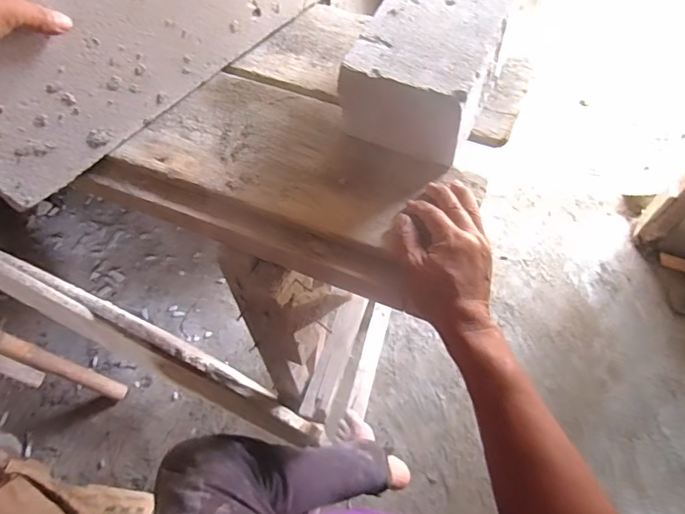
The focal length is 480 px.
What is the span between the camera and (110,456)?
4.649ft

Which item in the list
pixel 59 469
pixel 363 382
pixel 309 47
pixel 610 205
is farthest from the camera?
pixel 610 205

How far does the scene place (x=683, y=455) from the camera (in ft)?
4.024

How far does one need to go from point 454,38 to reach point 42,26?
368 millimetres

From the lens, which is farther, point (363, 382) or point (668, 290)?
point (668, 290)

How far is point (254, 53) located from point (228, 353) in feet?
3.569

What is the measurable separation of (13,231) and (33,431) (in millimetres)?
730

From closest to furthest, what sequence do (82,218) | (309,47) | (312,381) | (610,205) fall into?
1. (309,47)
2. (312,381)
3. (610,205)
4. (82,218)

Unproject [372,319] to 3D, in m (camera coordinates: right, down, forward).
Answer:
(0.082, 0.162, 1.276)

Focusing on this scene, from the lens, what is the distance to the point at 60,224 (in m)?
1.813

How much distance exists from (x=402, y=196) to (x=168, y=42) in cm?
30.8

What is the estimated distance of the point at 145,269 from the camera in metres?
1.727

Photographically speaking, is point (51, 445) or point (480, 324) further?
point (51, 445)

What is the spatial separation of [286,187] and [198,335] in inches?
45.39

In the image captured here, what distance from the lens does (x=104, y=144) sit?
552 millimetres

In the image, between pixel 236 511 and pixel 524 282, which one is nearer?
pixel 236 511

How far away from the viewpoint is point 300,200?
0.525 meters

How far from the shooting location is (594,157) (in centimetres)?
167.0

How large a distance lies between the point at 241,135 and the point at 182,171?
77 millimetres

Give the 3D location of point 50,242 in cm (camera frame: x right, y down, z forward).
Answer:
(-101.9, -5.6, 179.4)

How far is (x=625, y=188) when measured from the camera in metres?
1.606

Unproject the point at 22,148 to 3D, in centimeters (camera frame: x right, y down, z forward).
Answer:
(-30.5, -10.6, 48.9)

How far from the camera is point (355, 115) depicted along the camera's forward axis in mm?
497
